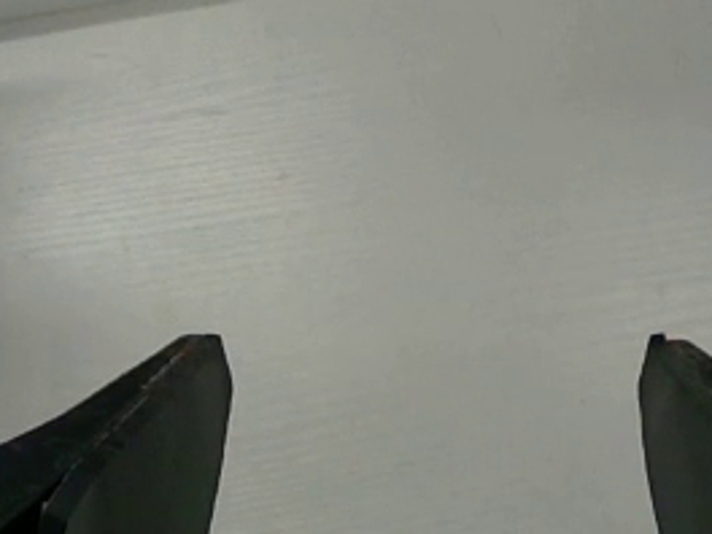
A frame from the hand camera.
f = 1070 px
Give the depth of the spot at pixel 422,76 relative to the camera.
38.7 cm
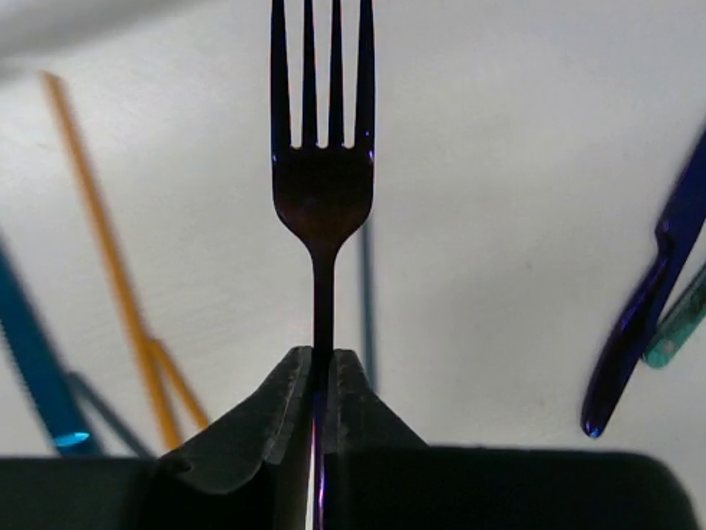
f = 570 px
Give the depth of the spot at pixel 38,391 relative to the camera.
25.0 cm
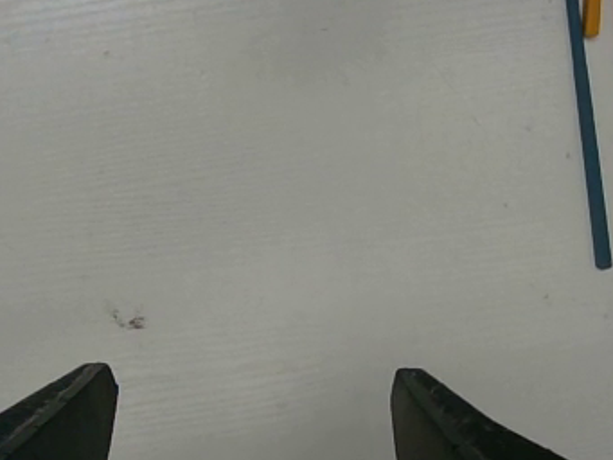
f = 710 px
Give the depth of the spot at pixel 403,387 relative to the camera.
13.6 cm
